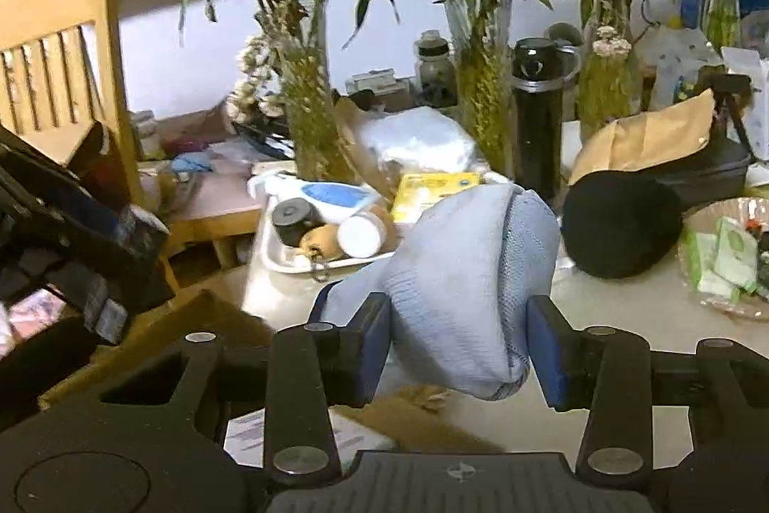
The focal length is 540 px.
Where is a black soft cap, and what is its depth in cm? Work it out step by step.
Position in the image: (619, 219)
Opposite edges: (621, 172), (621, 277)
Apparent size = 277 - 172 = 105 px
Actual size ≈ 11.6 cm
Depth = focal length × actual size / apparent size = 540 × 11.6 / 105 = 59.7 cm
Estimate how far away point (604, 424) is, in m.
0.066
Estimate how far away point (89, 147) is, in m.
0.659
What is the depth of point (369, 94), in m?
1.058
